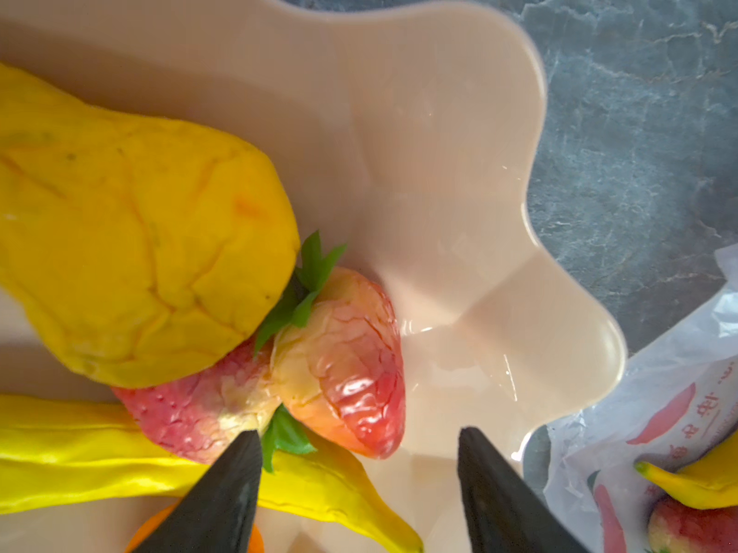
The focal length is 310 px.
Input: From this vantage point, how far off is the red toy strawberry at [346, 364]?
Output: Somewhere near 93 mm.
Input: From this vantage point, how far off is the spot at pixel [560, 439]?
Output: Somewhere near 220 mm.
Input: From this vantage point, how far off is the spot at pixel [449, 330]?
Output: Somewhere near 142 mm.
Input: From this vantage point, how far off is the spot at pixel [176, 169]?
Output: Somewhere near 63 mm.
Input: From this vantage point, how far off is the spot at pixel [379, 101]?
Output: Somewhere near 86 mm.
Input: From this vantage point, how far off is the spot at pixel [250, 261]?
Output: Somewhere near 70 mm.
